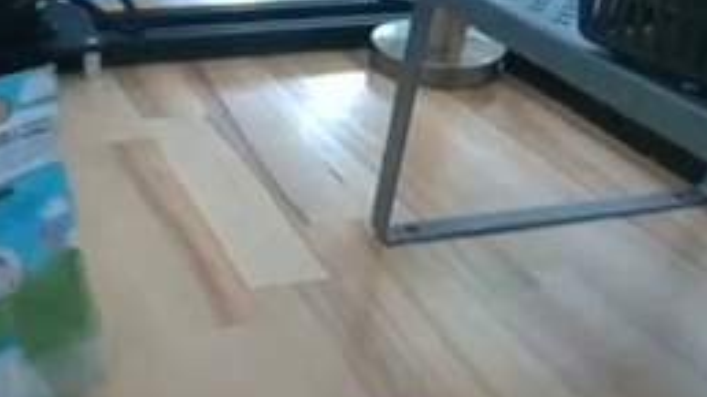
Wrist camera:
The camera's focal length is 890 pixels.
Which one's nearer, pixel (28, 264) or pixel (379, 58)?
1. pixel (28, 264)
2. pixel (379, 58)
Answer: 1.
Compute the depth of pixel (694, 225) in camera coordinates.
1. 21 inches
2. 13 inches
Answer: 1.
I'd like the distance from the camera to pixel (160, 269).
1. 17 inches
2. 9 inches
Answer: 1.
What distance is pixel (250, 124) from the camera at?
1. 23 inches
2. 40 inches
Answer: 1.
